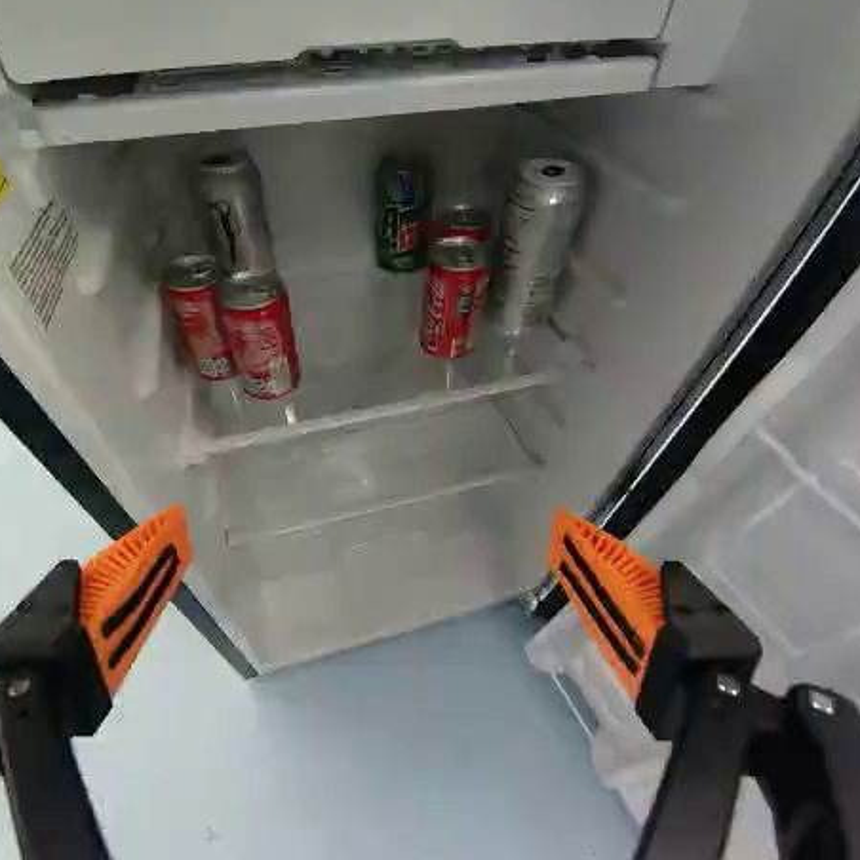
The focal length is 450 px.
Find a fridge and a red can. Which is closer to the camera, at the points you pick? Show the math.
Fridge: at (676, 432), depth ≈ 36.2 cm
Red can: at (455, 288), depth ≈ 40.7 cm
Comparison: 36.2 < 40.7
Closer: fridge
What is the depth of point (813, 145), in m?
0.230
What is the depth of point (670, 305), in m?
0.341
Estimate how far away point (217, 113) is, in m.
0.226
